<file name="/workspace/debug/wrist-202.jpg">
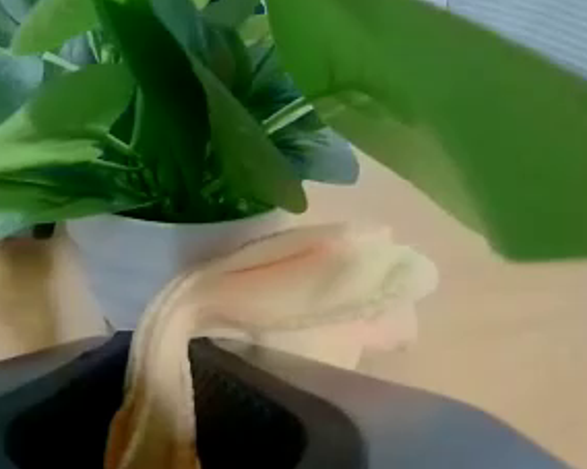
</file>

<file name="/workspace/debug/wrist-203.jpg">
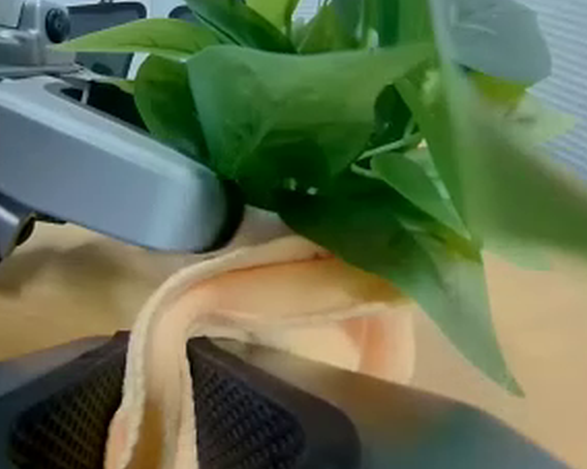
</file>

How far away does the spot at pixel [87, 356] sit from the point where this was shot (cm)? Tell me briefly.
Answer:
Around 8 cm.
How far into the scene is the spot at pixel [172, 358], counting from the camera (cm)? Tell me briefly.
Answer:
Maybe 10 cm.
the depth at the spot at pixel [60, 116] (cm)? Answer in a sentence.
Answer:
I'd estimate 6 cm.
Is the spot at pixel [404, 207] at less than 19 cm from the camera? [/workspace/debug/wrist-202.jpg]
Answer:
No.
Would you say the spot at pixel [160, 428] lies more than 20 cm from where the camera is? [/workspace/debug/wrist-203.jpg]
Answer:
No.
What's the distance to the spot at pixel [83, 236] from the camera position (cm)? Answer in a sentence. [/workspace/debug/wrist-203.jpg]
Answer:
The camera is 19 cm from the spot at pixel [83, 236].
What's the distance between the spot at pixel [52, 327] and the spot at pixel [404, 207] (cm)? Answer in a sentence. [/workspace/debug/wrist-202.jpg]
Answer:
I get 33 cm.
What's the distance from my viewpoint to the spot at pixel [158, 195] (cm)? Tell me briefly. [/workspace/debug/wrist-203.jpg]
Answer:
Roughly 7 cm.
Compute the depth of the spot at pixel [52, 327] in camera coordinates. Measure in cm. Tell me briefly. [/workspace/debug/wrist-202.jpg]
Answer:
Looks like 13 cm.
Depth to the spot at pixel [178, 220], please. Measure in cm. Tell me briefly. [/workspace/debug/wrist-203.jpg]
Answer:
Somewhere near 8 cm.
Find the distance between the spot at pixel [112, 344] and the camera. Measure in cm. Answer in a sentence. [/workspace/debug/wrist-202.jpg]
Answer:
The camera is 9 cm from the spot at pixel [112, 344].
